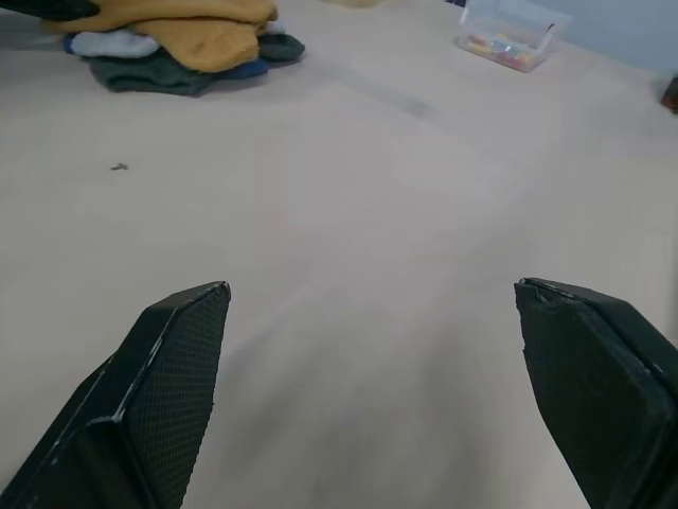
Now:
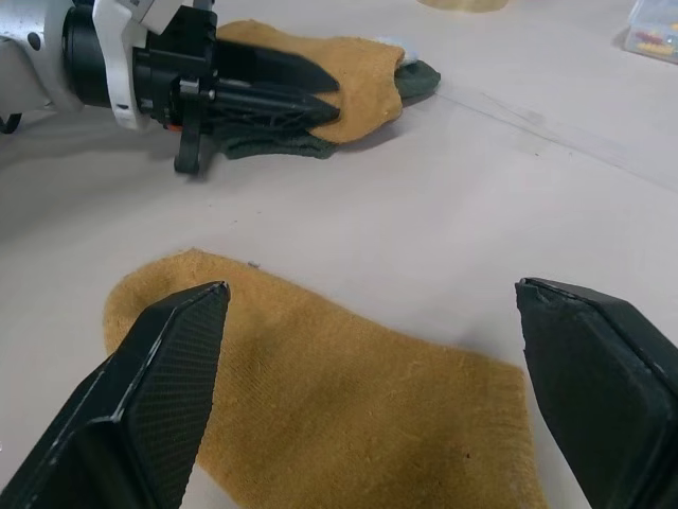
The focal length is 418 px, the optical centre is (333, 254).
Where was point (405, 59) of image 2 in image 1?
[275, 26]
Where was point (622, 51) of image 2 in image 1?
[456, 48]
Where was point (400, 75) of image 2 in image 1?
[268, 41]
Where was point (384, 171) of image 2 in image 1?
[246, 111]
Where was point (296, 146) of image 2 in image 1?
[173, 88]
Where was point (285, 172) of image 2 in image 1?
[162, 107]
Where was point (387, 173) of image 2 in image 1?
[249, 113]
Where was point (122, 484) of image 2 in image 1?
on the gripper
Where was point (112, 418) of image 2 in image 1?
on the gripper
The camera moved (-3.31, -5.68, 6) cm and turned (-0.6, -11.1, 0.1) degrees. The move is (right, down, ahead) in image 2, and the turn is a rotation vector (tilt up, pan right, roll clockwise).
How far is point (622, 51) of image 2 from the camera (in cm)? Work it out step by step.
Match in image 1: (456, 48)
Lens distortion: small
Corrected for the turn = (456, 48) rotated by (0.6, 11.1, -0.1) degrees = (551, 25)
Disparity in x = 551 − 622 = -71 px
Pixels from centre = 551 − 333 = 218 px
Depth = (focal length × move right − pixels from centre × move ahead) ÷ disparity = (418 × (-3.31) − 218 × 6) ÷ (-71) = (-1383.58 − 1308) ÷ (-71) = -2691.58 ÷ (-71) = 37.9 cm
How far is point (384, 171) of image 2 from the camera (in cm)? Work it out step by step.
Match in image 1: (246, 111)
Lens distortion: small
Corrected for the turn = (246, 111) rotated by (0.6, 11.1, -0.1) degrees = (328, 109)
Disparity in y = 109 − 171 = -62 px
Pixels from centre = 109 − 254 = -145 px
Depth = (focal length × move down − pixels from centre × move ahead) ÷ disparity = (418 × (-5.68) − (-145) × 6) ÷ (-62) = (-2374.24 − (-870)) ÷ (-62) = -1504.24 ÷ (-62) = 24.3 cm
